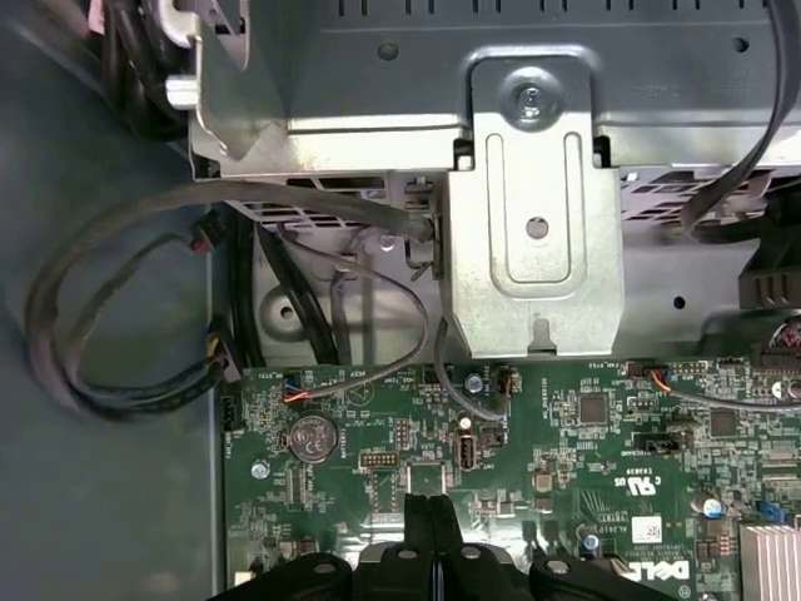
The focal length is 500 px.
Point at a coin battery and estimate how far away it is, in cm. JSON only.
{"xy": [311, 436], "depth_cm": 21.1}
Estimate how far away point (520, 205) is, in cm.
13.7
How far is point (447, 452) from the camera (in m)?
0.217
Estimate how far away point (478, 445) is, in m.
0.216
